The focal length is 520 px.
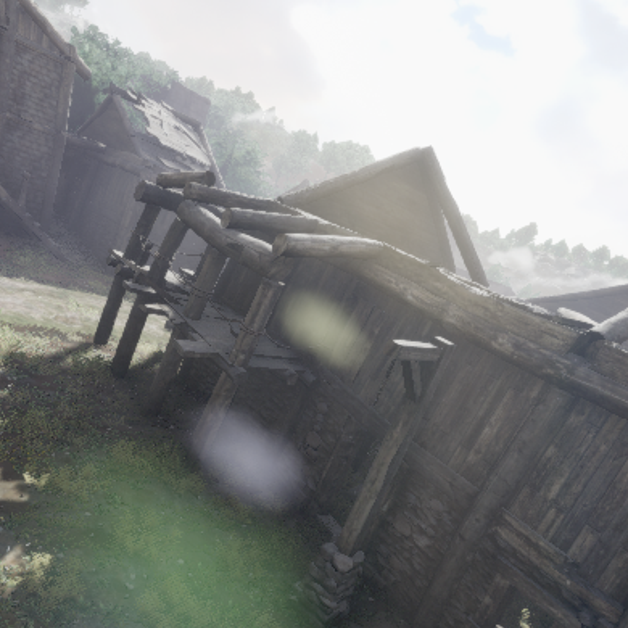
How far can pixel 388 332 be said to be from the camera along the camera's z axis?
10.4m

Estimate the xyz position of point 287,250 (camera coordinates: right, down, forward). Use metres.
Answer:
(-0.51, -1.10, 9.63)

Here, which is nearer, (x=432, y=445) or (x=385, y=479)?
(x=385, y=479)

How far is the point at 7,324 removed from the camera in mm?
13220

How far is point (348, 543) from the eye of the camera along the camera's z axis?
24.8 ft

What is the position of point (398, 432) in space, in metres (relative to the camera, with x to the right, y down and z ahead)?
(1.20, 1.73, 7.31)

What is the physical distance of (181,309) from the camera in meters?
12.2

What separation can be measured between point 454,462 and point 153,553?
17.1 feet

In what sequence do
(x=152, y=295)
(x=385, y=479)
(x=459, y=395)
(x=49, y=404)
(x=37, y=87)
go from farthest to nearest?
(x=37, y=87)
(x=152, y=295)
(x=49, y=404)
(x=459, y=395)
(x=385, y=479)

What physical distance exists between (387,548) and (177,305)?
287 inches

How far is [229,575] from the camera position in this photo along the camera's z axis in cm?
784

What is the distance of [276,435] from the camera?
1205 cm

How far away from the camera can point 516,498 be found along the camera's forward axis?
308 inches

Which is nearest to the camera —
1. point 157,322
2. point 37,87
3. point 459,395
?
point 459,395

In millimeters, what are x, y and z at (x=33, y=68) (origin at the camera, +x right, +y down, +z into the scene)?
(-11647, -9938, 22359)

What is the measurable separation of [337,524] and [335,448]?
1.65 metres

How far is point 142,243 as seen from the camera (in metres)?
14.8

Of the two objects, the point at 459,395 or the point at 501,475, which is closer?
the point at 501,475

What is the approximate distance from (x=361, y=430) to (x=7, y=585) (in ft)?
21.7

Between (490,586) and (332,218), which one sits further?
(332,218)

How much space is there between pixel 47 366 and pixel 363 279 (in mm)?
8105

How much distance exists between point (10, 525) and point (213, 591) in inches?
126

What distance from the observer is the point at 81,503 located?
8.25m
